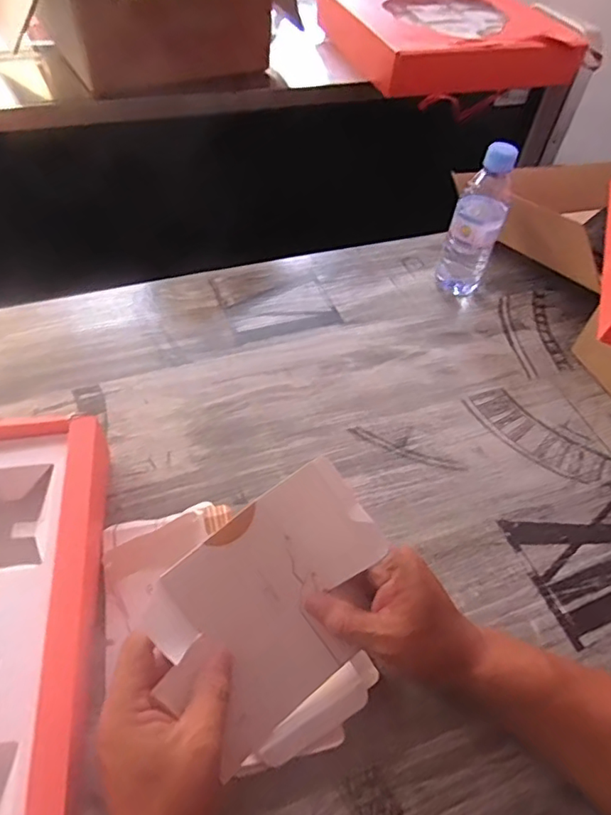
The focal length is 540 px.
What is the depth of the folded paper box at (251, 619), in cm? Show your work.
Opposite edges: (163, 705), (375, 523)
Real span ≈ 19.3 cm
Apparent span = √((375 - 163)² + (705 - 523)²) = 279 px
Distance from the camera = focal length × real span / apparent span = 540 × 19.3 / 279 = 37.4 cm
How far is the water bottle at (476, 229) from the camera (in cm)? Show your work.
Opposite edges: (504, 141), (453, 295)
Real span ≈ 19.5 cm
Apparent span = √((504 - 453)² + (295 - 141)²) = 162 px
Distance from the camera = focal length × real span / apparent span = 540 × 19.5 / 162 = 65.0 cm
